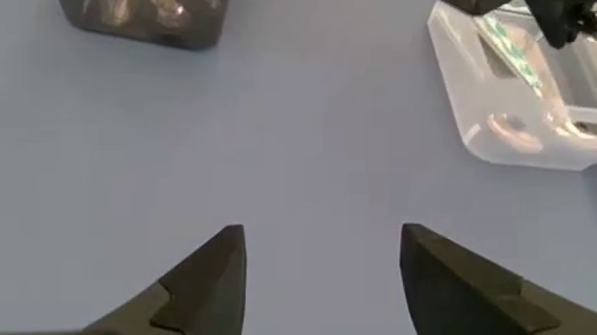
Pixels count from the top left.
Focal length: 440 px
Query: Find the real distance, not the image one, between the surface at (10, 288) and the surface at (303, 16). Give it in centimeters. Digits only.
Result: 31.2
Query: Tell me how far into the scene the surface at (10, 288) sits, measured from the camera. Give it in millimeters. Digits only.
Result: 232
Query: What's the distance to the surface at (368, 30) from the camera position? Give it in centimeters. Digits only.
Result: 41.9
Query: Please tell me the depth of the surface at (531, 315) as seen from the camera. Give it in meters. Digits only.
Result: 0.064
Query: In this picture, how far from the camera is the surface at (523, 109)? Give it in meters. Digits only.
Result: 0.317
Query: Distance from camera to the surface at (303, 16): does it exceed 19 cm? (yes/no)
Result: yes
